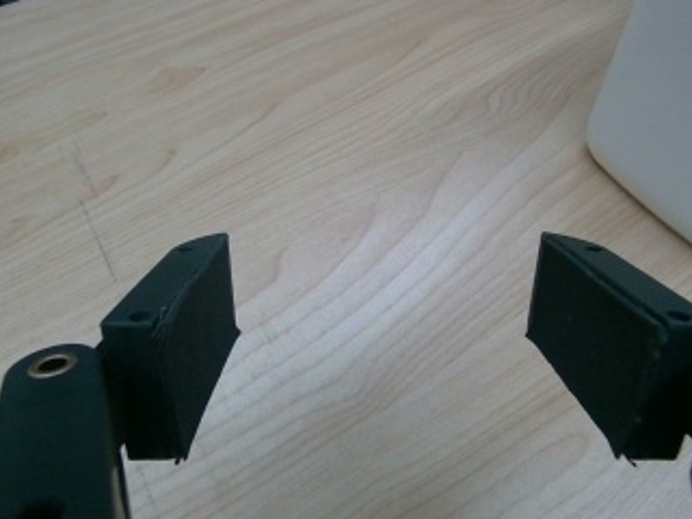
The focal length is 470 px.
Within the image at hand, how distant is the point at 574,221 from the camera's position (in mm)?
216

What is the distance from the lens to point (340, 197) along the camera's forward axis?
0.23 meters

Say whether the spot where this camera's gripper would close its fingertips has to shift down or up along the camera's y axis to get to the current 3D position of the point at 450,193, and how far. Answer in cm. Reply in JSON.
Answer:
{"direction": "up", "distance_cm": 4.0}

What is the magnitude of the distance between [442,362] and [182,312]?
0.12 m

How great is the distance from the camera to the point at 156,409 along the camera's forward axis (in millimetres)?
75

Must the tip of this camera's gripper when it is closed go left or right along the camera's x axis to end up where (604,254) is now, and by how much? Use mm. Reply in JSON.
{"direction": "right", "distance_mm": 42}

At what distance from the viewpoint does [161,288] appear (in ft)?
0.27

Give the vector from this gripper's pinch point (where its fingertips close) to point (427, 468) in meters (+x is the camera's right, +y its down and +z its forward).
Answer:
(0.018, 0.064, 0.047)

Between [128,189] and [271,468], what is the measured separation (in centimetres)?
16.1

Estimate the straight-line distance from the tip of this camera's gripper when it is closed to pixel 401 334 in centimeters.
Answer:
8.0

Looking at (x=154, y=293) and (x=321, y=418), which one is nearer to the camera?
(x=154, y=293)

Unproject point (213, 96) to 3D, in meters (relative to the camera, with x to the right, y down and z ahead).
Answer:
(-0.081, -0.099, 0.284)

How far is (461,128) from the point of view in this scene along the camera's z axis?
0.26 meters

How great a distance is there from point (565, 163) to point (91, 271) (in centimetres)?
23.6

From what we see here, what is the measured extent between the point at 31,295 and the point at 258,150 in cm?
12.8

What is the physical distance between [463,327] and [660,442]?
11.2cm

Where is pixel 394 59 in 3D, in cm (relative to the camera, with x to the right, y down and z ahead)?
(3.1, -12.6, 29.6)

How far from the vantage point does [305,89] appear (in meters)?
0.28

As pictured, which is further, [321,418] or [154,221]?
[154,221]

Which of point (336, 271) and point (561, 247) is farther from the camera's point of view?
point (336, 271)

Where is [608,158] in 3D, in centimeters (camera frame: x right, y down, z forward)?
(12.5, -4.8, 22.2)

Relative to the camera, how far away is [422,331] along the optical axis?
0.19m

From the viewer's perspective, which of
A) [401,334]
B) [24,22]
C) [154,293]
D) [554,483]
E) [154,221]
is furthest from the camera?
[24,22]

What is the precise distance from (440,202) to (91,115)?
213 mm

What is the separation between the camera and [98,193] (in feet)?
0.80

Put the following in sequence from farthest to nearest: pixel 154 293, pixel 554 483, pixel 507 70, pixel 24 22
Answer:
pixel 24 22 → pixel 507 70 → pixel 554 483 → pixel 154 293

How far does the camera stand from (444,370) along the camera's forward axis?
0.18 m
